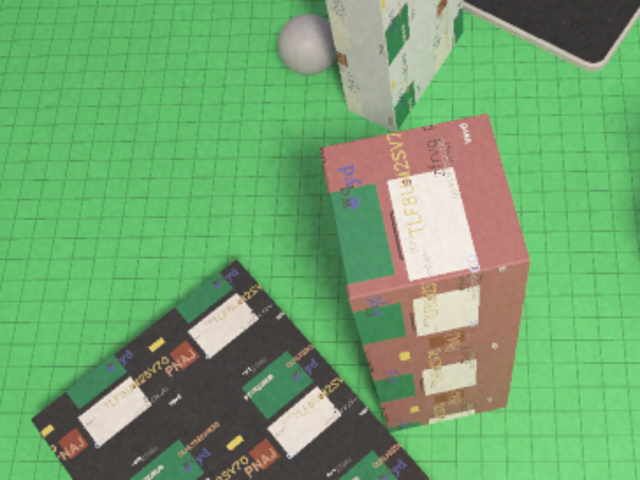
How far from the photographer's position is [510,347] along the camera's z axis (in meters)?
0.429

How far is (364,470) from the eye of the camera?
0.494 meters

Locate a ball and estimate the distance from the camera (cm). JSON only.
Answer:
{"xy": [306, 44], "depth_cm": 60.6}

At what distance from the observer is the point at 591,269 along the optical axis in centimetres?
55.4

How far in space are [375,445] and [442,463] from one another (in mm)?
46

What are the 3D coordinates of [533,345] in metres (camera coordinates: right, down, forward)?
(0.123, 0.061, 0.539)

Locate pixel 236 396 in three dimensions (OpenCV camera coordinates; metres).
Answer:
(-0.045, 0.085, 0.521)

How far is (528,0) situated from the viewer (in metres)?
0.632

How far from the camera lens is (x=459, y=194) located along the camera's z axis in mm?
355

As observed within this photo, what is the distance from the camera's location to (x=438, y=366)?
436mm

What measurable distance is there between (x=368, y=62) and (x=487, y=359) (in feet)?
0.667

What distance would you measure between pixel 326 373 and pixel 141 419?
0.102 m

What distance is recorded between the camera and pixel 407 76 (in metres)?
0.580

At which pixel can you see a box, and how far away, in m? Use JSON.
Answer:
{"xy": [431, 266], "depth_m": 0.344}

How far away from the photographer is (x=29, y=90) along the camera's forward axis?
2.179ft
